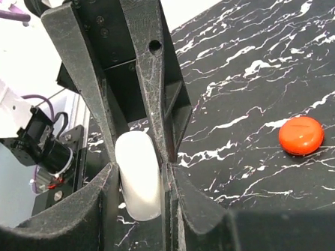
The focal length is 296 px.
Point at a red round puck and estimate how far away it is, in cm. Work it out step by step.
Position in the image: (300, 136)
Edge pixels: (301, 115), (301, 156)
Apparent span = 156 - 115 = 41 px
True span ≈ 5.0 cm
Distance from the camera = focal length × true span / apparent span = 296 × 5.0 / 41 = 36.1 cm
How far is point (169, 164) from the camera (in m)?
0.137
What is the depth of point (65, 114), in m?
0.636
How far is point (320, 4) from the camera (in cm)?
47.9
